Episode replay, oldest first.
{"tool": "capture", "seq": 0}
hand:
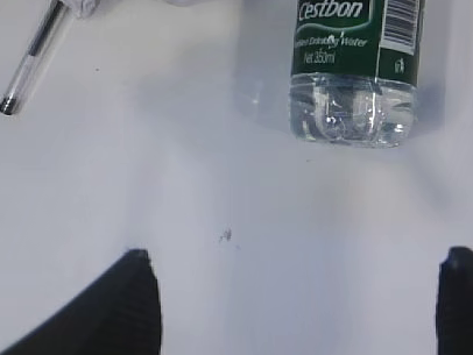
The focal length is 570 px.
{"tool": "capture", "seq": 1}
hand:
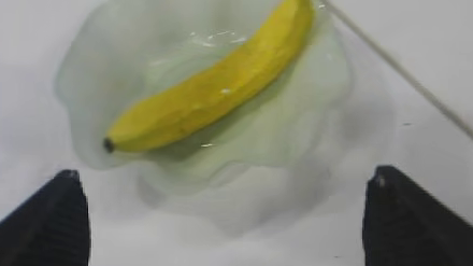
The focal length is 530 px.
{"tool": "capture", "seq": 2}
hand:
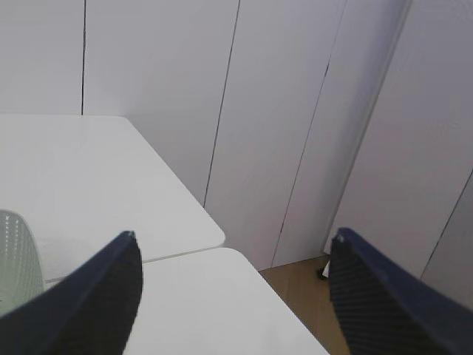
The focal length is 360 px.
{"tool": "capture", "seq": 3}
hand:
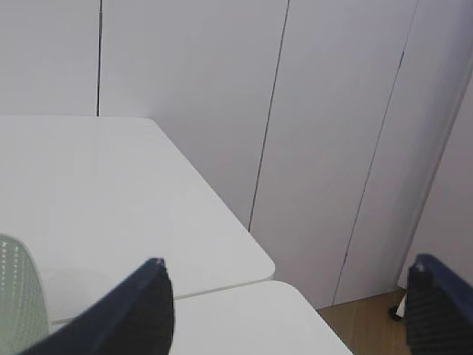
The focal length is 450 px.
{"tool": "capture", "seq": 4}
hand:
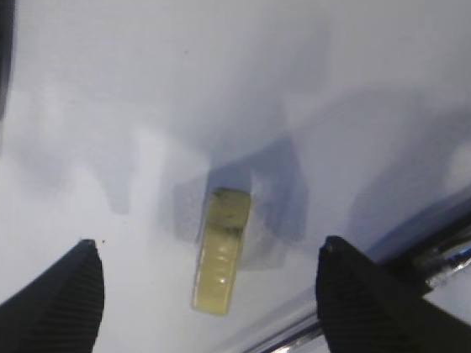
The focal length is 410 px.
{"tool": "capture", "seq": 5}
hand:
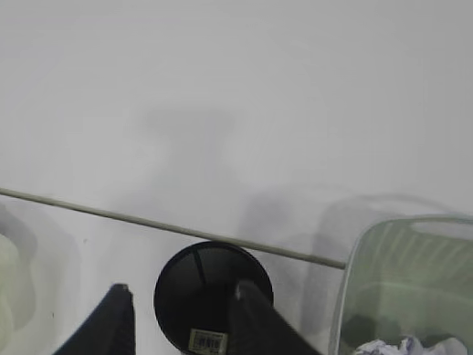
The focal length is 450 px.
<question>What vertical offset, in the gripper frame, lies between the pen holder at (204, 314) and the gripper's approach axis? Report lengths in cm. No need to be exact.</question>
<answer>18 cm down</answer>
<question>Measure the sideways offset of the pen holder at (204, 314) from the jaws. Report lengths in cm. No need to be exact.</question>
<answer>3 cm to the right</answer>
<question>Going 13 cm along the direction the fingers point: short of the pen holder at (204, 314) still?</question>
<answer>yes</answer>
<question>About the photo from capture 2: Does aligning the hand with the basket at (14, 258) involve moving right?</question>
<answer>no</answer>
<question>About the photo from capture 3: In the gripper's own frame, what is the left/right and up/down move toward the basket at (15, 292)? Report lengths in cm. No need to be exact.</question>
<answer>22 cm to the left and 17 cm down</answer>
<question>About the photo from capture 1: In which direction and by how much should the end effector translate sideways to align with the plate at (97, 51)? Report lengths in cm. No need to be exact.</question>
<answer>10 cm to the left</answer>
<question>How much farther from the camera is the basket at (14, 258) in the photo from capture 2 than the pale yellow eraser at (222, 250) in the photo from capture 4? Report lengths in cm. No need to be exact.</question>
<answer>26 cm</answer>
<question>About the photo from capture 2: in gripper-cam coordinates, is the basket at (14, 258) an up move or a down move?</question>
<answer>down</answer>
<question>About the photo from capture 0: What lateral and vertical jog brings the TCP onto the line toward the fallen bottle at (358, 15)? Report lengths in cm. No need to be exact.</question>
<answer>3 cm to the right and 2 cm up</answer>
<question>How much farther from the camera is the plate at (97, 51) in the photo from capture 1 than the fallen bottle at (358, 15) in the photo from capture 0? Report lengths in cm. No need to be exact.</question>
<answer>19 cm</answer>
